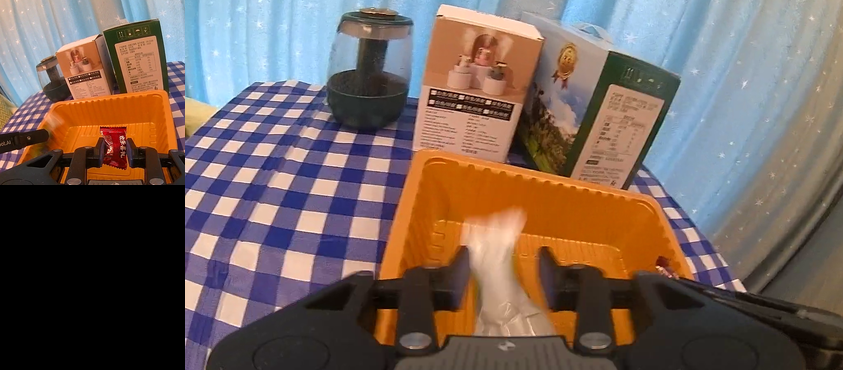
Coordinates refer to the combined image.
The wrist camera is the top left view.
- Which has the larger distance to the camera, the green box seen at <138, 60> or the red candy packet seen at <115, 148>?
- The farther one is the green box.
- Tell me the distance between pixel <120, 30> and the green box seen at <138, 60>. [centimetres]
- That's roughly 7.9 cm.
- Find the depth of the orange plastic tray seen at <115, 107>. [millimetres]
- Looks like 295 mm.
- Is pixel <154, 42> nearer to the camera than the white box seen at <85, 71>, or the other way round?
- Pixel <154, 42> is closer.
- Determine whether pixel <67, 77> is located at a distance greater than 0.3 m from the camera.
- Yes
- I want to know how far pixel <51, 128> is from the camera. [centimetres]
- 31.8 cm from the camera.
